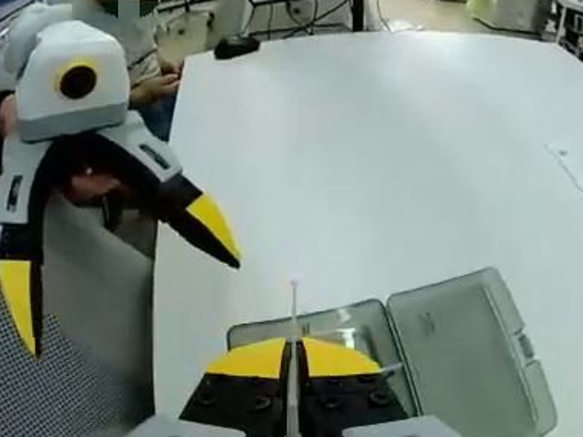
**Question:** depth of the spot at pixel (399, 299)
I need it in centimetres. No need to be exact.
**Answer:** About 24 cm.

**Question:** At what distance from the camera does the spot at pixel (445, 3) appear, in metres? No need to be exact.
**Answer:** The spot at pixel (445, 3) sits about 3.43 m away.

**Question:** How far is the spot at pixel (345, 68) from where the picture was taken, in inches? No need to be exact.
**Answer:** About 22 in.

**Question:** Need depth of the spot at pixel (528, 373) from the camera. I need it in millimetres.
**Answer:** The depth is 195 mm.

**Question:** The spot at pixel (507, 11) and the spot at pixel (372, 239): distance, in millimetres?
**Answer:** Around 4285 mm, point to point.

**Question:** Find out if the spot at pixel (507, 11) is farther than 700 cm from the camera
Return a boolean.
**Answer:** False

